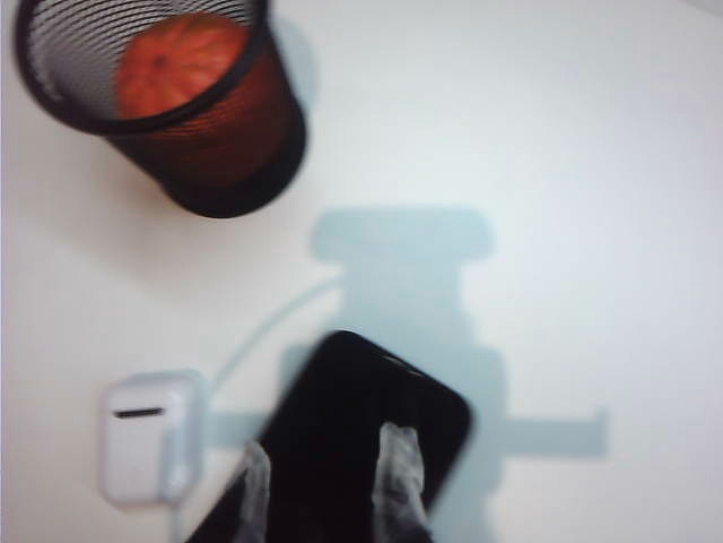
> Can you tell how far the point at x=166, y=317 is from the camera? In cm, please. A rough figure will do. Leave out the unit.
25
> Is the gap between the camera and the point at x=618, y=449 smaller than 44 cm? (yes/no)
Yes.
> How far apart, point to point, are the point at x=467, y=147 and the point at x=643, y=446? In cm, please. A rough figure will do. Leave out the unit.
16
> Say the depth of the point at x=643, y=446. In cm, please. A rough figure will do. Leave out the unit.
23
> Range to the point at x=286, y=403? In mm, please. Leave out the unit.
232
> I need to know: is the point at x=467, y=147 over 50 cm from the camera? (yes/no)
No.
